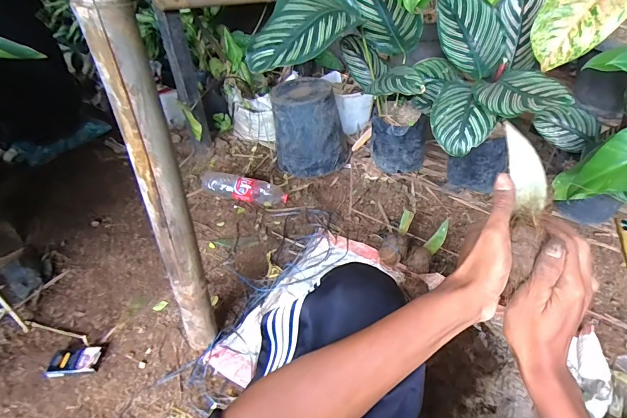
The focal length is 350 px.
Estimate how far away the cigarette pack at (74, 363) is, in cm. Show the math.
Edges: (49, 363), (101, 356)
True size ~ 12.0 cm
Apparent size = sqrt((101 - 49)**2 + (363 - 356)**2) = 52 px
Distance from the camera = focal length * true size / apparent size = 350 * 12.0 / 52 = 80.8 cm
